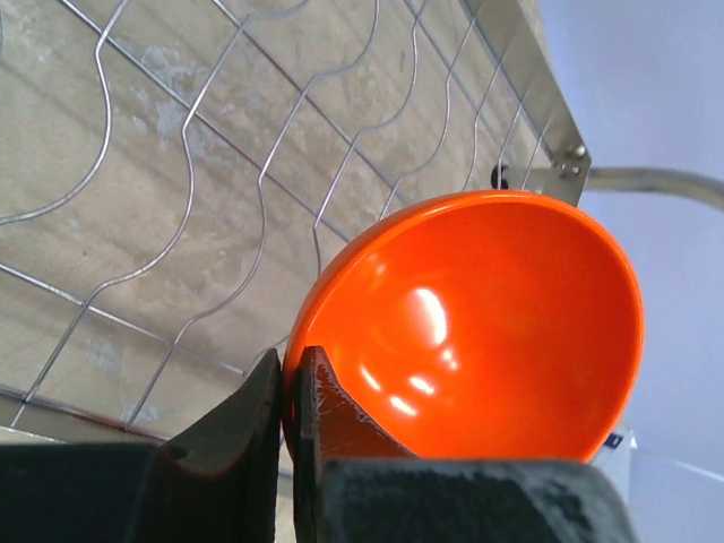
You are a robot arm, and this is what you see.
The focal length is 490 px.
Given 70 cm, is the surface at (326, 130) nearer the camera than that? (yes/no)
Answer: Yes
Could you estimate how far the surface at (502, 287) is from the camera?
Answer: 16.9 cm
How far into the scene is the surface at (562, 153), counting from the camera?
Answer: 37.9 cm
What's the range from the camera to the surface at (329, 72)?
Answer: 28.5 cm
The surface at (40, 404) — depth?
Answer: 19.6 cm
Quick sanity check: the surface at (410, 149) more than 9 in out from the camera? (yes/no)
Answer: Yes
